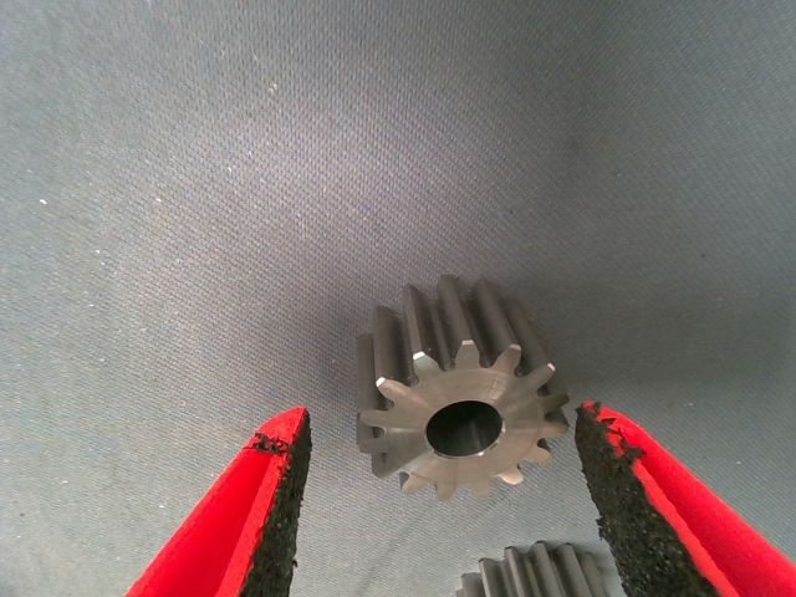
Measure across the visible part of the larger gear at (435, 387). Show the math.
Physical span: about 3.6 cm
Edge pixels: (358, 387), (550, 387)
Apparent span = 550 - 358 = 192 px
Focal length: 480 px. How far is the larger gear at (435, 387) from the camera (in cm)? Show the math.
Depth = focal length * physical span / apparent span = 480 * 3.6 / 192 = 9.0 cm
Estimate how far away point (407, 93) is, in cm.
8.4
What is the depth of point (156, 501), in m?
0.130
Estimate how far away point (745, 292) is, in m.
0.112
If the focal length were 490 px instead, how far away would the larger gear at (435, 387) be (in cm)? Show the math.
Depth = focal length * physical span / apparent span = 490 * 3.6 / 192 = 9.2 cm
